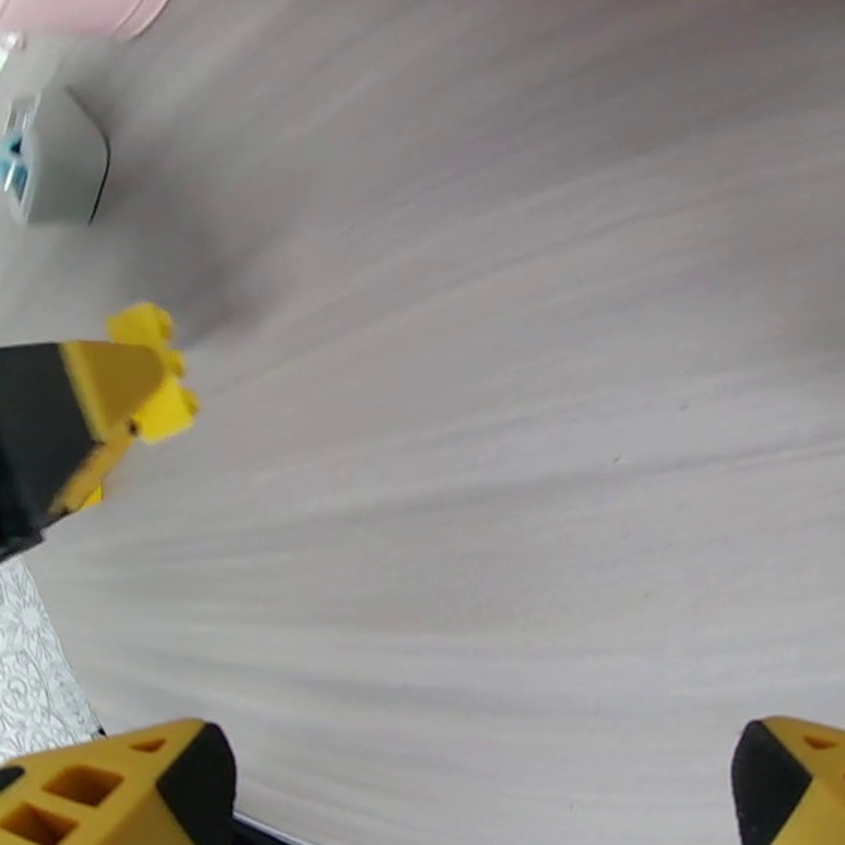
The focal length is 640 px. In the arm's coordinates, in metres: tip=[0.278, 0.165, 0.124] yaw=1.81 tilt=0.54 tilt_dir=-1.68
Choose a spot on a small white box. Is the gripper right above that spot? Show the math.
Small white box: pixel (56, 155)
Spot straight below the gripper: (685, 518)
Error right in the image ≈ -0.309 m
Error up in the image ≈ 0.157 m
Image right, in the arm's axes = (cos(yaw), sin(yaw)) = (cos(1.81), sin(1.81)) = (-0.237, 0.972)
Image up, in the arm's axes = (-sin(yaw), cos(yaw)) = (-0.972, -0.237)
Move = error right × image right + error up × image up = -0.309 × (-0.237, 0.972) + 0.157 × (-0.972, -0.237) = (-0.079, -0.338) m
Goal = tip + move = (0.278, 0.165) + (-0.079, -0.338) = (0.199, -0.173) m
Distance to move = √((-0.079)² + (-0.338)²) = 0.347 m
Lined up (within 0.02 m)? 0.347 ≥ 0.02, so no
